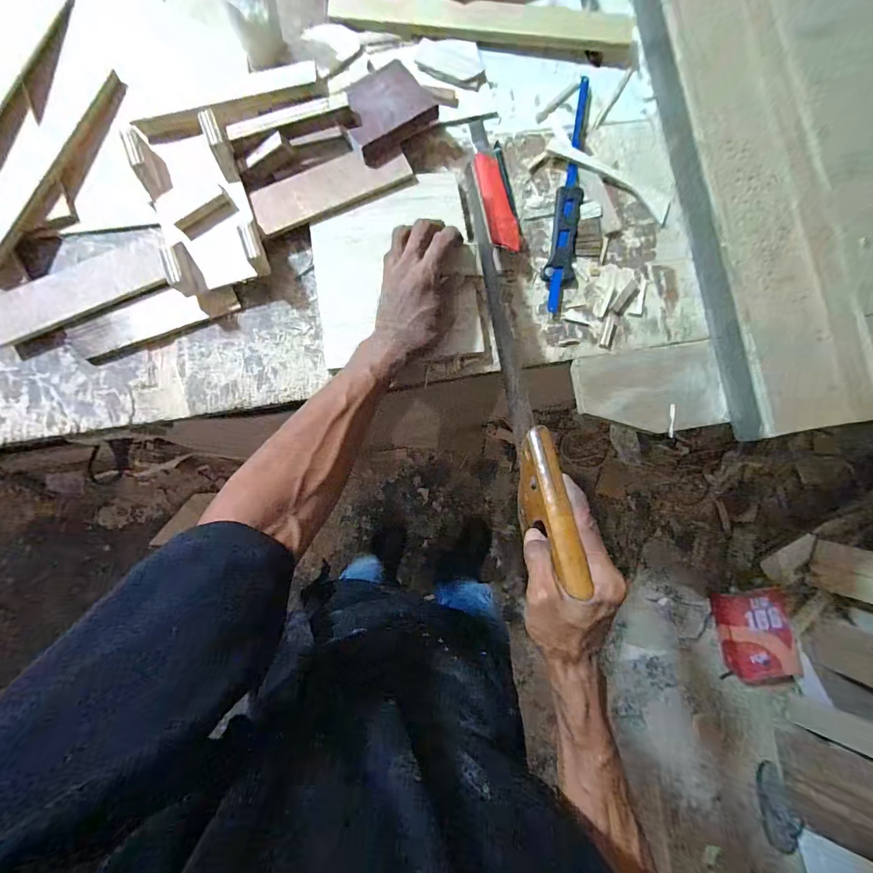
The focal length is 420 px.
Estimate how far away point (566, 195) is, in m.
0.480
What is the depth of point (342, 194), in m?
0.450
